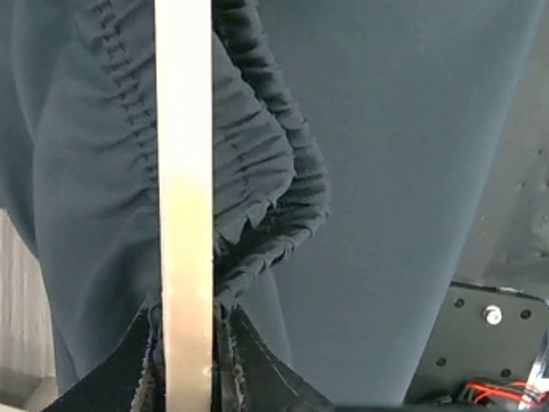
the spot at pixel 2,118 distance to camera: 25.0 cm.
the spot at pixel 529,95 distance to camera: 36.0 cm.
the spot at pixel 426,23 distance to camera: 24.2 cm.
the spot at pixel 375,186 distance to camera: 24.8 cm.
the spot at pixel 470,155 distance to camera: 25.1 cm.
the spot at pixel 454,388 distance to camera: 40.0 cm.
